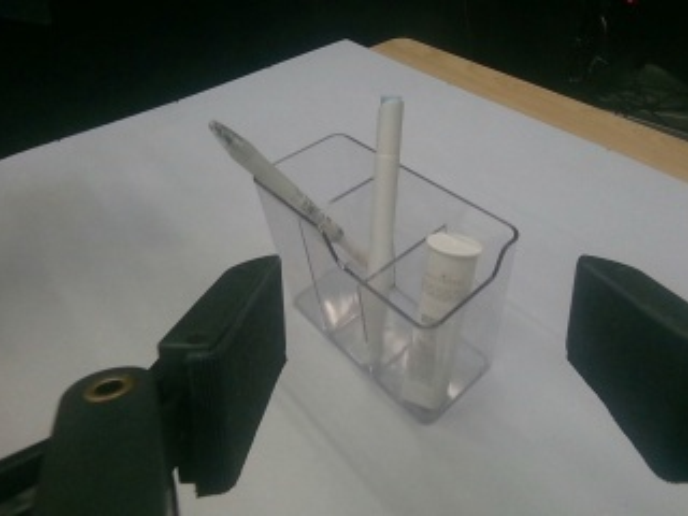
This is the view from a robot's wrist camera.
depth at the surface at (336,388) = 26.8 cm
the surface at (366,351) depth estimate = 24.7 cm
relative depth the surface at (209,44) wrt the surface at (50,293) = 35.9 cm
more distant: the surface at (276,117) or the surface at (615,183) = The surface at (276,117)
the surface at (484,130) distance from lens = 45.1 cm
